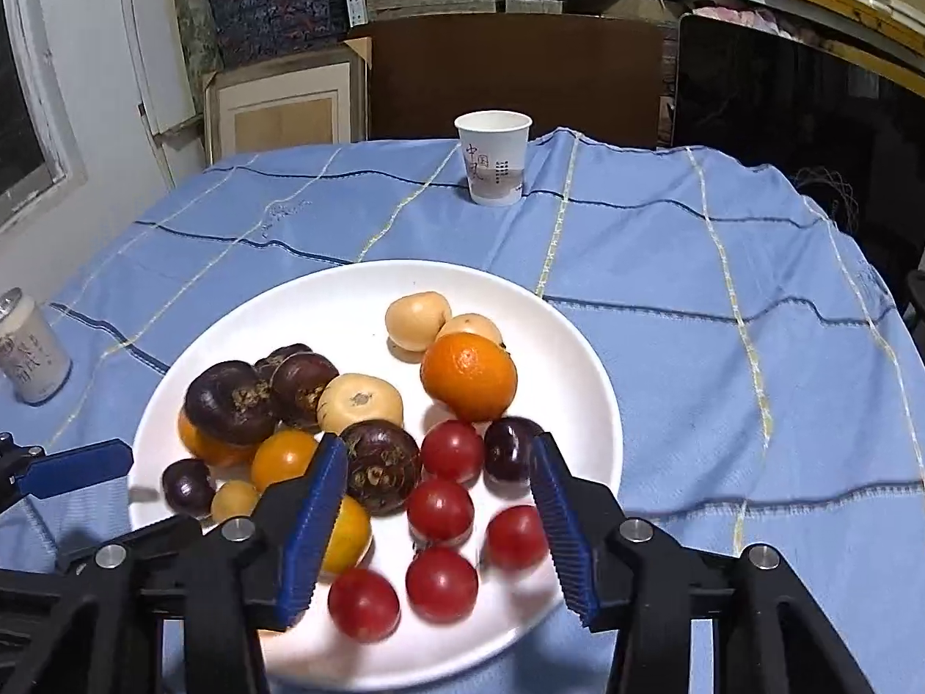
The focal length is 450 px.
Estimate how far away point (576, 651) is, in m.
0.147
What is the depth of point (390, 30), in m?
1.090
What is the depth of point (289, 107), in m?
1.233
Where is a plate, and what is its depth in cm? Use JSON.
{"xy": [306, 314], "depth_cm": 29.6}
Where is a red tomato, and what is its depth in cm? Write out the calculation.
Location: (439, 509)
Edges: (407, 512), (474, 512)
Apparent size = 474 - 407 = 67 px
Physical size ≈ 2.8 cm
Depth = focal length · physical size / apparent size = 450 · 2.8 / 67 = 18.8 cm
